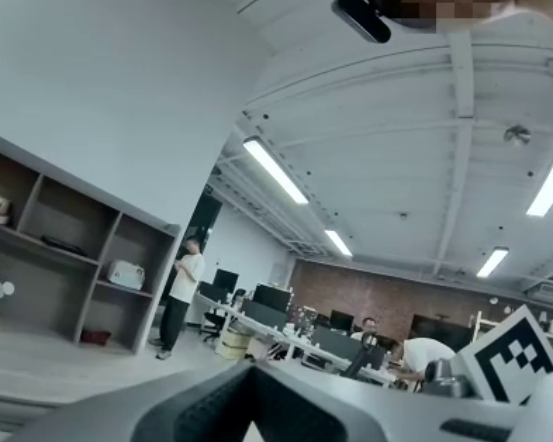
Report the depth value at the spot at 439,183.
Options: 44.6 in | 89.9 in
89.9 in
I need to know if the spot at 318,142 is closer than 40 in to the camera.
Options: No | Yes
No
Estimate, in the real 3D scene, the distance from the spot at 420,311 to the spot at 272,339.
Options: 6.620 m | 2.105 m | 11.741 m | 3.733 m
3.733 m
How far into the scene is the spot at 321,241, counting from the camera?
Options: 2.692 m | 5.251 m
5.251 m
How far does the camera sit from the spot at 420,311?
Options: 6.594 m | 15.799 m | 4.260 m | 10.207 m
4.260 m
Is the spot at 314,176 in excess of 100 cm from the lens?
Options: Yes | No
Yes
